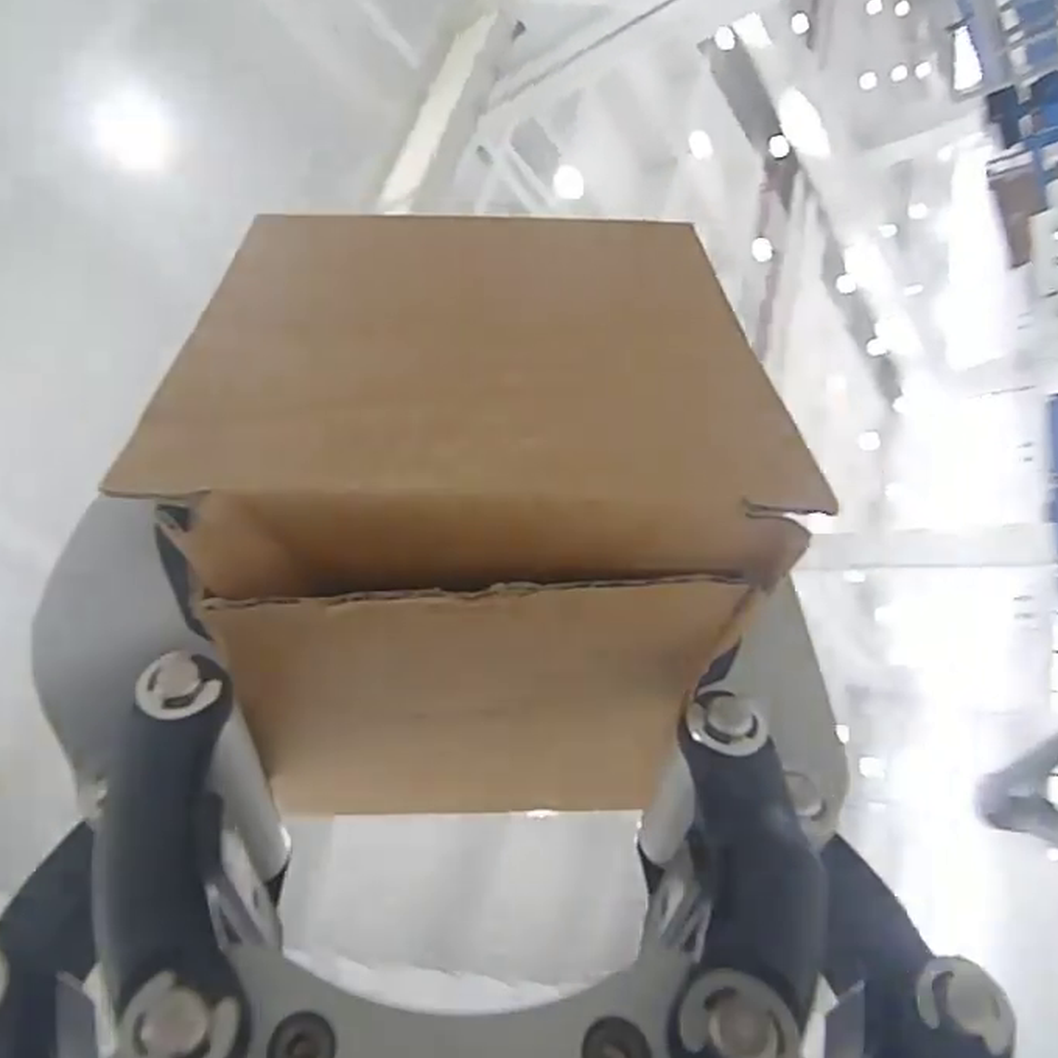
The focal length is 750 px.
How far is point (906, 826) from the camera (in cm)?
678.0
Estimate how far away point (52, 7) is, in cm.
465.9
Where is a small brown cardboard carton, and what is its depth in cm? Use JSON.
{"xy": [487, 479], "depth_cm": 8.5}
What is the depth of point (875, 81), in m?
6.573
